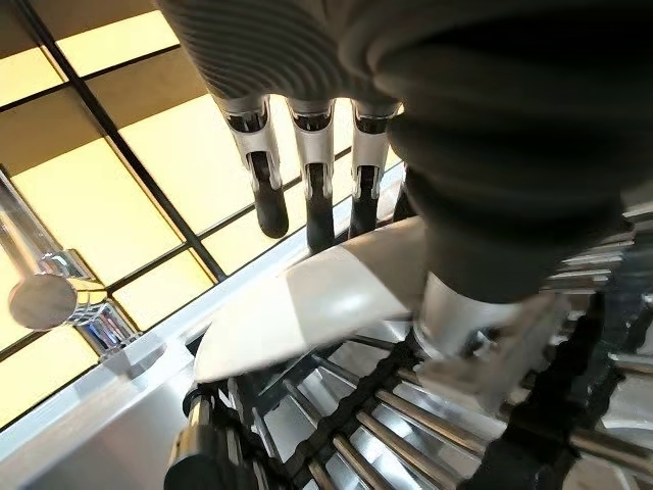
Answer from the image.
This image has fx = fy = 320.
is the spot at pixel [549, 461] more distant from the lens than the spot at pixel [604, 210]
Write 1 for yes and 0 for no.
1
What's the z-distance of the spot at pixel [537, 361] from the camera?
4.0 inches
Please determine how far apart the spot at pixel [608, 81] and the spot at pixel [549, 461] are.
3.4 inches
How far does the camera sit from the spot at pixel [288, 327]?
4.7 inches
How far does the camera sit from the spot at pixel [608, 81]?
1.7 inches
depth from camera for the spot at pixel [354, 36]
2.4 inches
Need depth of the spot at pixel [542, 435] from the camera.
3.5 inches
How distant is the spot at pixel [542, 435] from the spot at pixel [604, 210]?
2.6 inches
